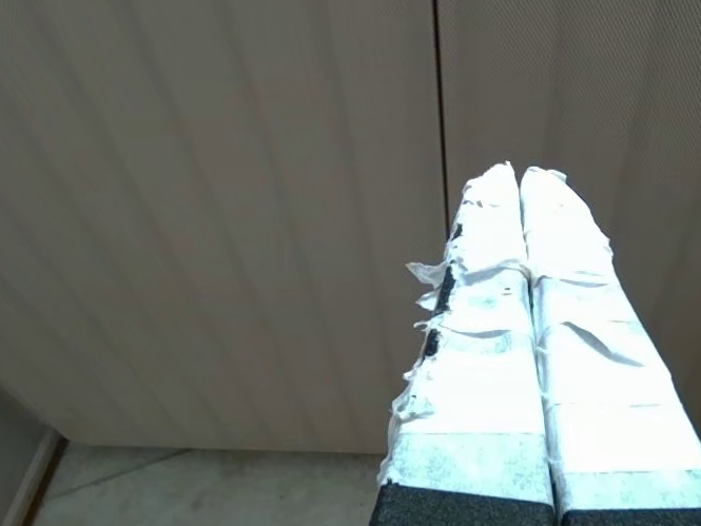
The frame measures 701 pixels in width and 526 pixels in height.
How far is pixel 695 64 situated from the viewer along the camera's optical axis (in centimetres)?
30.5

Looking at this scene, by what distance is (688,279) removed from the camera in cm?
43.7

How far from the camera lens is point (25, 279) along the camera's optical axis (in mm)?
548

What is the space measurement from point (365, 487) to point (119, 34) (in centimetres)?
57.5

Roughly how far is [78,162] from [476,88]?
242 mm

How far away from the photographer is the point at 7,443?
0.790m

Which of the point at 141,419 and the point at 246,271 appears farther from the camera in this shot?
the point at 141,419

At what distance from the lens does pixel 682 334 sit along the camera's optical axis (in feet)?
1.606

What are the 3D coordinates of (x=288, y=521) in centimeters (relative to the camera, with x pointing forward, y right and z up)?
(76.5, -6.3, -27.6)

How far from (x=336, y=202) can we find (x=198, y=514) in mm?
503

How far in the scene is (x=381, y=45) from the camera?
12.85 inches

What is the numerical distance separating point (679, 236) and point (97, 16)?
345 millimetres

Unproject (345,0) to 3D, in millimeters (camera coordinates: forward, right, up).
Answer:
(310, -2, 119)

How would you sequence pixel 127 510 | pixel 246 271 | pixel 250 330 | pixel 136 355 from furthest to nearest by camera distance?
pixel 127 510 → pixel 136 355 → pixel 250 330 → pixel 246 271

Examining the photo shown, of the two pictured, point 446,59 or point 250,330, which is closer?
point 446,59

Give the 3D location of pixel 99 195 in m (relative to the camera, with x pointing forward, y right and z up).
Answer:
(0.452, -0.152, 0.043)

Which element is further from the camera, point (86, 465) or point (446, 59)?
point (86, 465)

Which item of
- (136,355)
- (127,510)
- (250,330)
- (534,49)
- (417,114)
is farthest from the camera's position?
(127,510)

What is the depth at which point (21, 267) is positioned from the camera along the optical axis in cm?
53.5

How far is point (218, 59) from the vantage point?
0.349 metres

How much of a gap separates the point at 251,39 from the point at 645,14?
0.186 m

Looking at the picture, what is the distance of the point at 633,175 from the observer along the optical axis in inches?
14.51
